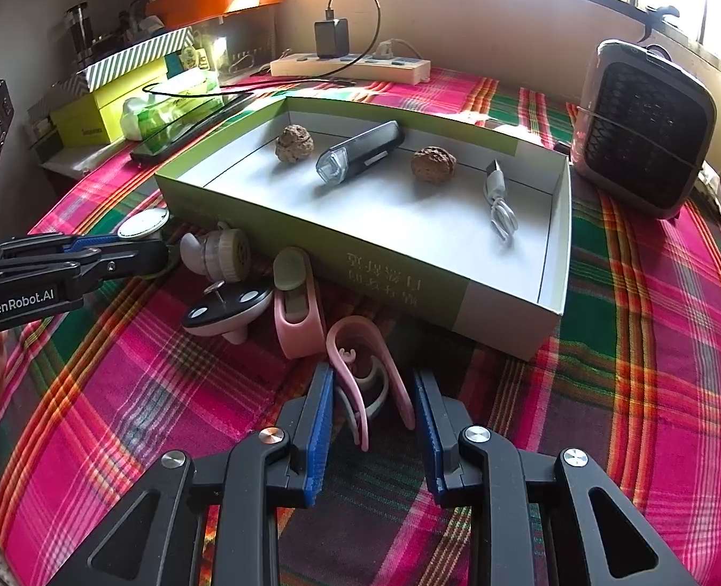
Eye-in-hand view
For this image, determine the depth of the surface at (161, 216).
0.159 meters.
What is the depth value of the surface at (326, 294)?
0.159 meters.
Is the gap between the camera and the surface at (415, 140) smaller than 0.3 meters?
Yes.
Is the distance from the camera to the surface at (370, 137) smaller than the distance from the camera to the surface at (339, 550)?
No.
